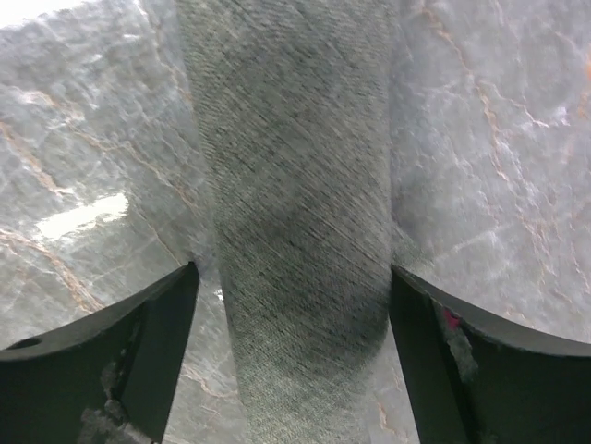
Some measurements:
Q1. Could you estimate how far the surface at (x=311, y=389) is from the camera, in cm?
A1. 13.1 cm

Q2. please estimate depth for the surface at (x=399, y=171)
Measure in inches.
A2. 6.1 in

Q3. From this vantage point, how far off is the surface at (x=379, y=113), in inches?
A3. 4.5 in

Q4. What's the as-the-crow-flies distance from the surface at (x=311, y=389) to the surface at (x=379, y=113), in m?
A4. 0.099 m

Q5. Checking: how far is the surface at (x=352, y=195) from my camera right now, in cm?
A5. 11.4 cm

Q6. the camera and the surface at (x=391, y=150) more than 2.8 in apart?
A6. Yes

